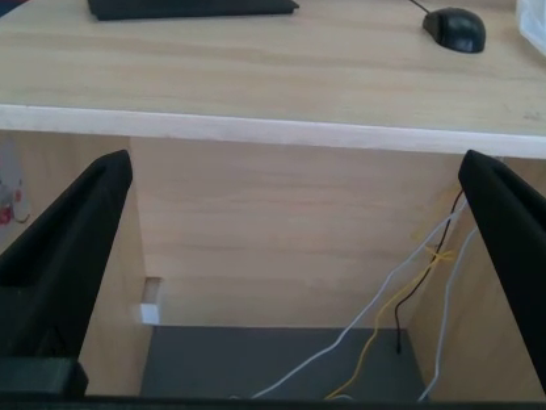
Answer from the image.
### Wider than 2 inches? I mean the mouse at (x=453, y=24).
Yes.

